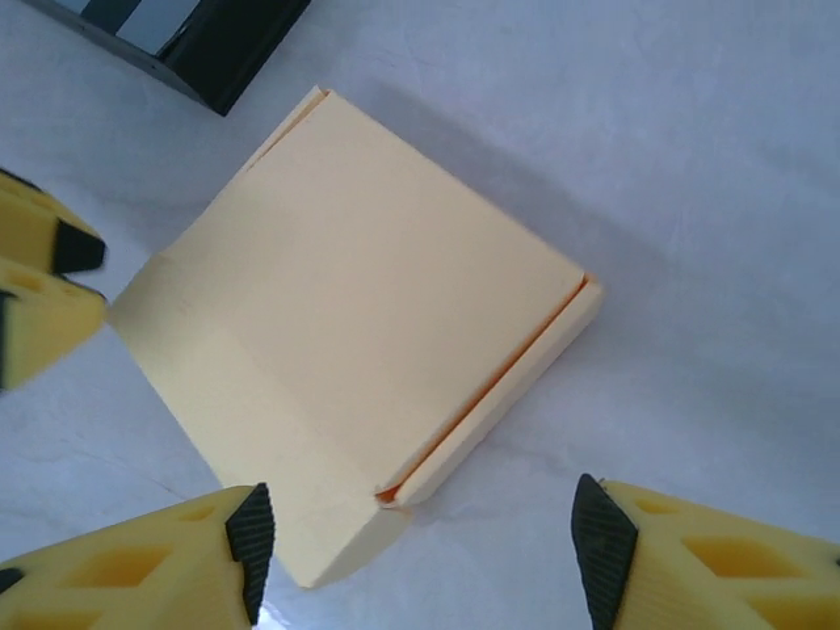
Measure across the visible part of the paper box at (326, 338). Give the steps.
Actual size ≈ 14.1 cm
Edges: (210, 467), (465, 185)
Size in pixels = sqrt((465 - 210)^2 + (467 - 185)^2) = 380 px
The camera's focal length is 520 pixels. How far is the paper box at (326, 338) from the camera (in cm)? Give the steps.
Depth = focal length * actual size / size in pixels = 520 * 14.1 / 380 = 19.3 cm
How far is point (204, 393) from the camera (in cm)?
19.7
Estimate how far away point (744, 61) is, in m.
0.221
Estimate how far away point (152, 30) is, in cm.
27.8
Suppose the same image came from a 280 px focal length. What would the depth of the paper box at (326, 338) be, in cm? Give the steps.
Depth = focal length * actual size / size in pixels = 280 * 14.1 / 380 = 10.4 cm
